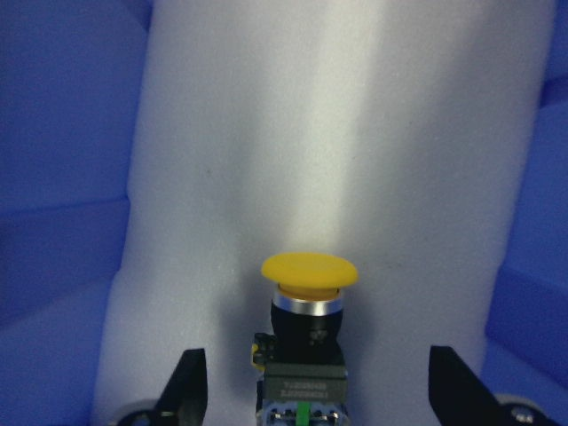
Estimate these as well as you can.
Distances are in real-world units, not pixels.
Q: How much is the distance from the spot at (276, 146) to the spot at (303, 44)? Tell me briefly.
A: approx 49mm
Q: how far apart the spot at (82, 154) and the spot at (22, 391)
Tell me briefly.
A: About 83mm, straight-line.
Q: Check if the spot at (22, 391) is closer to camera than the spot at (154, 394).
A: yes
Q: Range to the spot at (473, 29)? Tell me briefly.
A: Approximately 193mm.
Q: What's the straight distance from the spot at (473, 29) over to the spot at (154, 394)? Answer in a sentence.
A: I'd say 231mm.
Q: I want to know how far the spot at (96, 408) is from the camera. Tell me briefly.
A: 198mm or so.
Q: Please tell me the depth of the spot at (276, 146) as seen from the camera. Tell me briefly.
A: Close to 194mm.
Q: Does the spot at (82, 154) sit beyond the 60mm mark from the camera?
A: yes
